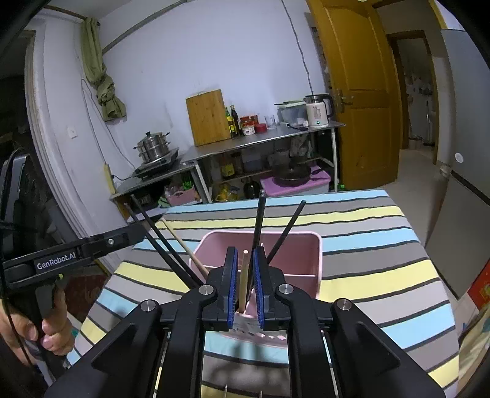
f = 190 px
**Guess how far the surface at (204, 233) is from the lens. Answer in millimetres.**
About 488 mm.

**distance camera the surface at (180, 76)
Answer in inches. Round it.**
Somewhere near 50 in.

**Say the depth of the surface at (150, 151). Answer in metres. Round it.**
About 1.24 m from the camera.

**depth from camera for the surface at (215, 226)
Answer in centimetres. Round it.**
Its depth is about 51 cm.

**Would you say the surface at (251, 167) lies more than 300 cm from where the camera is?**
no

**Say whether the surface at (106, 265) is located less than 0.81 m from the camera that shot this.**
no

